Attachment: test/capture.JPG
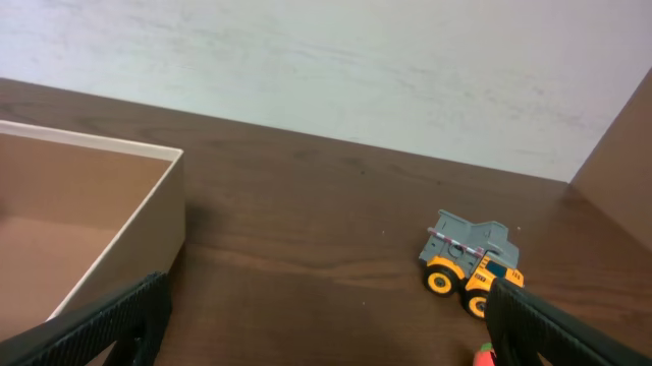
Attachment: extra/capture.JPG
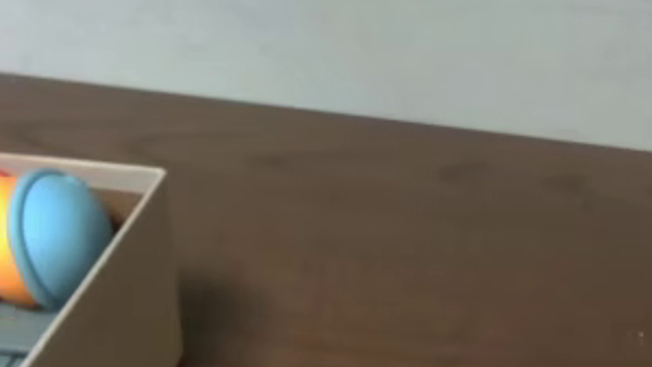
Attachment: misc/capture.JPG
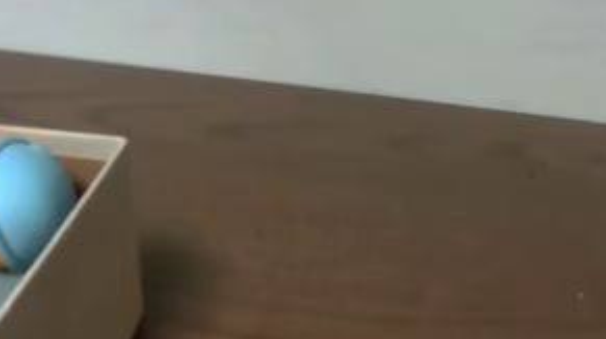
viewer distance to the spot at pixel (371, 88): 60.8 cm
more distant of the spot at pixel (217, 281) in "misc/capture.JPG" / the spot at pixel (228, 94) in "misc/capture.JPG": the spot at pixel (228, 94) in "misc/capture.JPG"
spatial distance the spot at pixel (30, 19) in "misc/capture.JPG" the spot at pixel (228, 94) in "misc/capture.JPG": 19.4 cm
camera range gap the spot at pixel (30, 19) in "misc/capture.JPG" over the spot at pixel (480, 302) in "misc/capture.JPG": 25.9 cm
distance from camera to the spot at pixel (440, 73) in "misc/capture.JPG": 59.0 cm
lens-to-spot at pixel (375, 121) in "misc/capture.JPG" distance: 56.5 cm
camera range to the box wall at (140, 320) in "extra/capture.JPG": 29.1 cm
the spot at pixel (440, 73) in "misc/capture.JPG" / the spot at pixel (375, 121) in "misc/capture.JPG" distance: 7.9 cm
